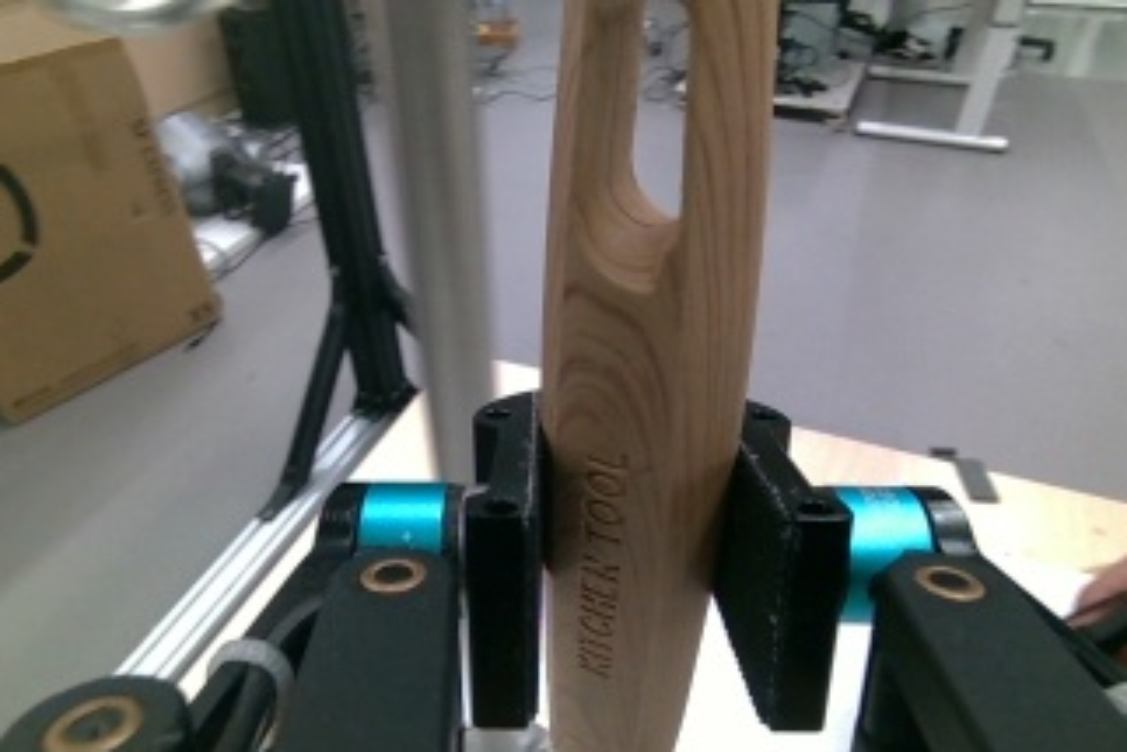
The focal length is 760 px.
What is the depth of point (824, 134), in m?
2.745
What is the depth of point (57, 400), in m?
1.629
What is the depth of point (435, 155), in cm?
14.1
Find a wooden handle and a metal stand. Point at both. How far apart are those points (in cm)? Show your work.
Wooden handle: at (656, 274), depth ~ 8.2 cm
Metal stand: at (988, 43), depth ~ 247.5 cm
Offset in the image plane ~ 188.8 cm
Depth offset = 247.5 - 8.2 = 239.3 cm
Total distance = sqrt(offset in the image plane**2 + depth offset**2) = sqrt(188.8**2 + 239.3**2) = 304.8 cm
